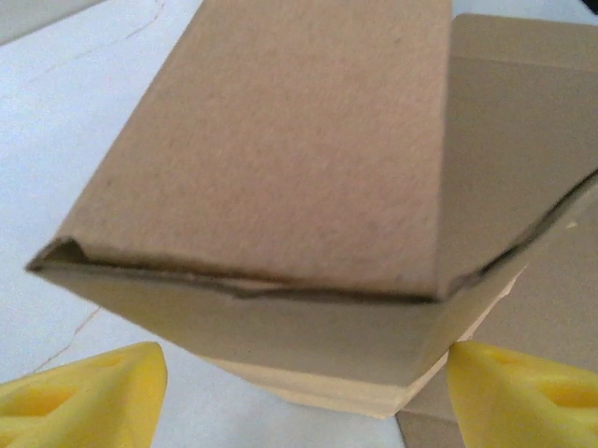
1. how far is the spot at pixel (480, 385) from the spot at pixel (49, 410) in real life
Answer in a sentence.
Going straight from the spot at pixel (49, 410) to the spot at pixel (480, 385) covers 8.8 centimetres.
2. how far is the spot at pixel (150, 62) from the spot at pixel (309, 420) in real life
Answer in a sentence.
Going straight from the spot at pixel (309, 420) to the spot at pixel (150, 62) covers 29.7 centimetres.
3. how far is the spot at pixel (512, 226) from the spot at pixel (142, 336) in real life
Answer in a sentence.
Going straight from the spot at pixel (142, 336) to the spot at pixel (512, 226) covers 21.7 centimetres.
4. Can you tell if the spot at pixel (574, 300) is closer to the camera than the spot at pixel (49, 410)?
no
5. Range to the spot at pixel (142, 336)? Answer in a sentence.
The camera depth at the spot at pixel (142, 336) is 19.6 centimetres.
6. Figure out whether the spot at pixel (309, 420) or the spot at pixel (512, 226) is nearer the camera. Answer in a sentence.
Between the spot at pixel (309, 420) and the spot at pixel (512, 226), the nearer to the camera turns out to be the spot at pixel (309, 420).
7. What distance separates the spot at pixel (480, 385) from the camera? Answer in a sentence.
The image puts the spot at pixel (480, 385) at a depth of 7.8 centimetres.
